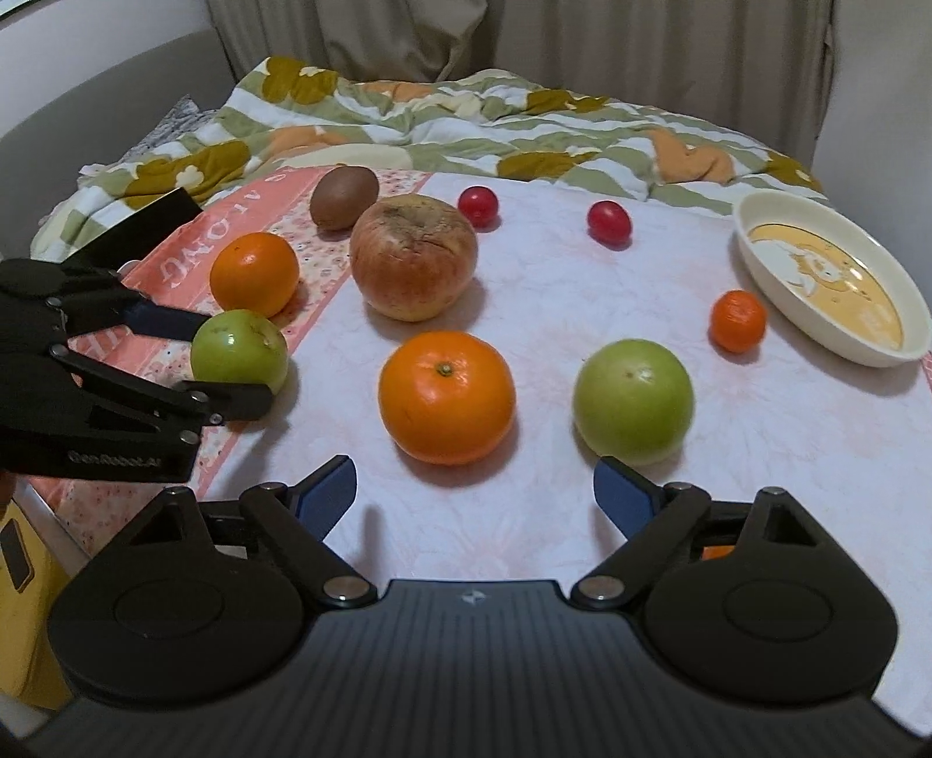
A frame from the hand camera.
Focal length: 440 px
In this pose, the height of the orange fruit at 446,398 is 0.044 m.
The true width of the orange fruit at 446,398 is 0.056 m.
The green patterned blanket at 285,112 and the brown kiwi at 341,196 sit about 0.893 m from each other.
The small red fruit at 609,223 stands 0.023 m high.
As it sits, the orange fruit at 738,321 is 0.030 m tall.
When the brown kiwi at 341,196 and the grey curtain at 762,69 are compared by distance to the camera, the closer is the brown kiwi.
